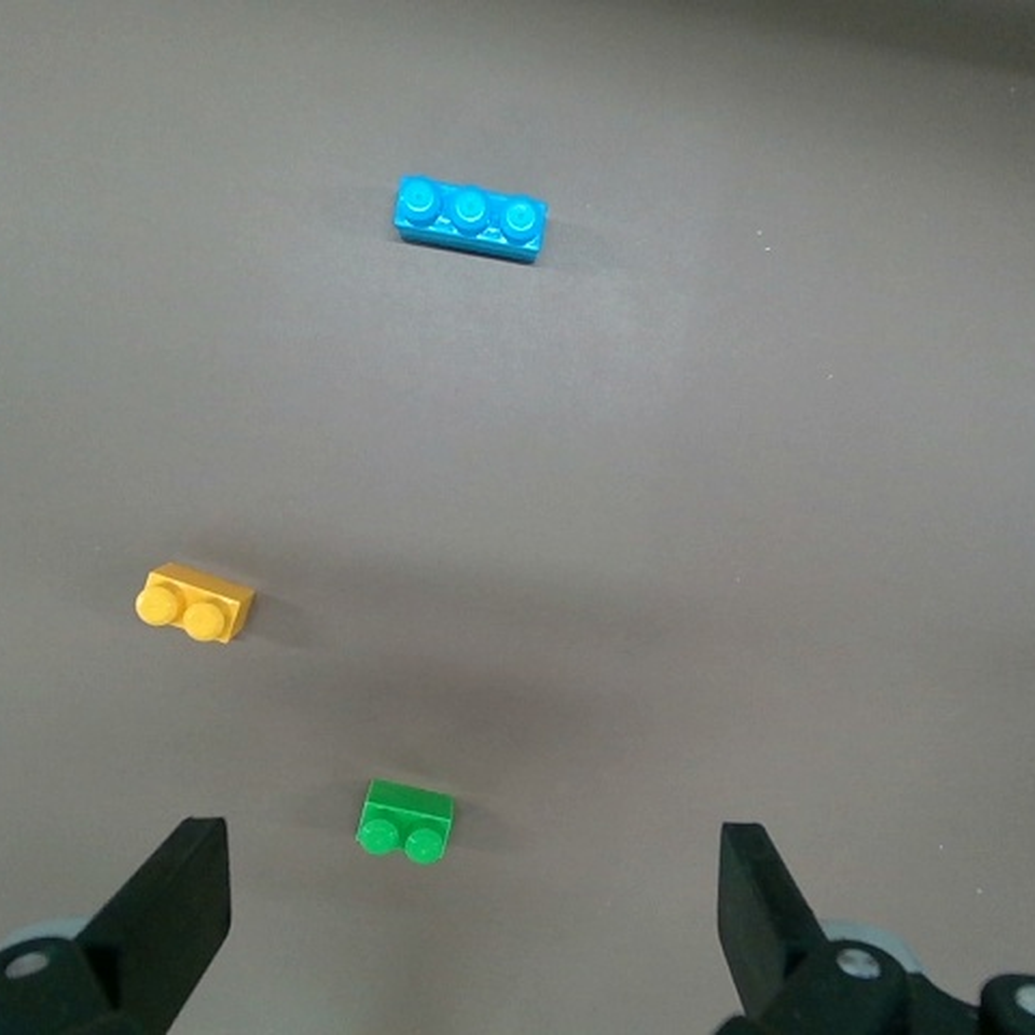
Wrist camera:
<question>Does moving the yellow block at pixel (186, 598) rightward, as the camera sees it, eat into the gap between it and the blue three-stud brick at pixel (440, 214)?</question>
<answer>yes</answer>
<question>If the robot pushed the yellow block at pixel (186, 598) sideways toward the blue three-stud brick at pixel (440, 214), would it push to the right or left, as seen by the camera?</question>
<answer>right</answer>
